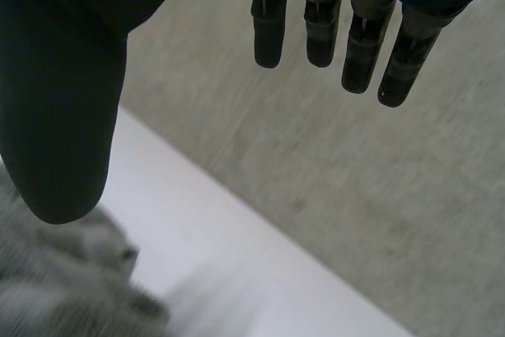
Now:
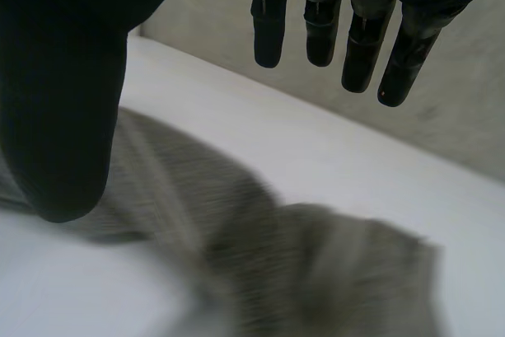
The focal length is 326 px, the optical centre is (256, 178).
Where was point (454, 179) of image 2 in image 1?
[305, 271]
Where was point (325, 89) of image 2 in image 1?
[215, 158]
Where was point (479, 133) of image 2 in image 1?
[334, 233]
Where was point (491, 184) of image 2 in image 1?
[335, 280]
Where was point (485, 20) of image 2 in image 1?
[351, 141]
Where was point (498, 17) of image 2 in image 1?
[360, 143]
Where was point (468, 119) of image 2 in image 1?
[327, 219]
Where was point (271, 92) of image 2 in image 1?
[163, 147]
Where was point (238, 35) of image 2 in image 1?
[146, 83]
